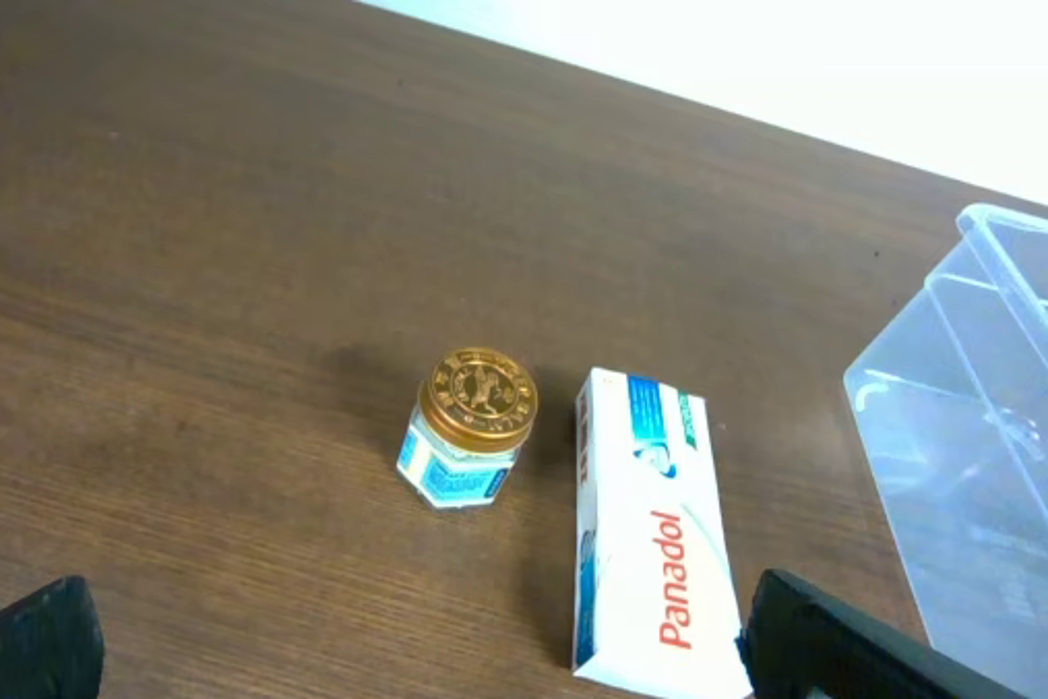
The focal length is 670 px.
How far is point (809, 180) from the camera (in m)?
0.505
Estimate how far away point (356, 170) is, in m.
0.389
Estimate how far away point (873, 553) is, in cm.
28.3
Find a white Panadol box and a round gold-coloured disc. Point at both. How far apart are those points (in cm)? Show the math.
White Panadol box: pixel (656, 592), depth ≈ 21.7 cm
Round gold-coloured disc: pixel (476, 393), depth ≈ 22.4 cm
Gap in the image plane ≈ 8.7 cm
Depth gap = 22.4 - 21.7 = 0.7 cm
Total distance = √(gap in the image plane² + depth gap²) = √(8.7² + 0.7²) = 8.7 cm
